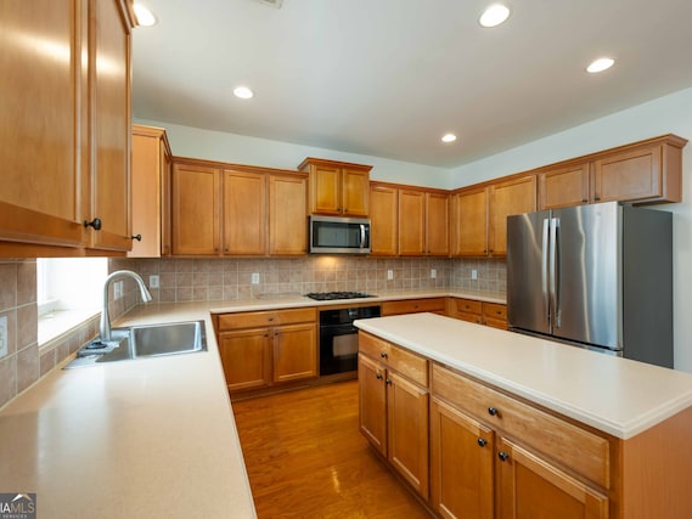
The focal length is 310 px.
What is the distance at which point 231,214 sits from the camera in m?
3.07

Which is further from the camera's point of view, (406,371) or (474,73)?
(474,73)

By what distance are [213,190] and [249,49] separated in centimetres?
138

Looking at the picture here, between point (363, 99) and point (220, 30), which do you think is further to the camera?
point (363, 99)

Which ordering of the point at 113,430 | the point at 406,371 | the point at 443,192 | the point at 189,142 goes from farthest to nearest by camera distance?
the point at 443,192, the point at 189,142, the point at 406,371, the point at 113,430

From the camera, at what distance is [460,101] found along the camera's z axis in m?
2.61

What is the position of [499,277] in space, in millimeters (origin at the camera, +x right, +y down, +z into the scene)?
(1938, 231, 3936)

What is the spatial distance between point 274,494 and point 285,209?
2.40m

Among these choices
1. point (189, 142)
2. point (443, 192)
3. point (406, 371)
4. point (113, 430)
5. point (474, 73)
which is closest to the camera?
point (113, 430)

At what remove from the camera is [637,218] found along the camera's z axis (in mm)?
2288

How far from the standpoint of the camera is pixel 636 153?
7.95ft

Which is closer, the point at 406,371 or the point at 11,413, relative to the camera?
the point at 11,413

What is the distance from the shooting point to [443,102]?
2.64 meters

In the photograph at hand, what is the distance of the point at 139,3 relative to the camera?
1.58 metres

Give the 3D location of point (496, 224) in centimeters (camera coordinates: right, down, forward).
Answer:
(173, -40, 357)

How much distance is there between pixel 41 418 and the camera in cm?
90

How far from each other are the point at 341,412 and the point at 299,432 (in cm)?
42

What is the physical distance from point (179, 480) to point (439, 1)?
218cm

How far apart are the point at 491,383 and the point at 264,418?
206 centimetres

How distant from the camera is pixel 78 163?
0.70 metres

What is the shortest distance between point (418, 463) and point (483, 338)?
707 millimetres

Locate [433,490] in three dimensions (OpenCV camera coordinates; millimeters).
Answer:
(416, 1098, 1481)

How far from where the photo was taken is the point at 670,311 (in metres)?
2.48
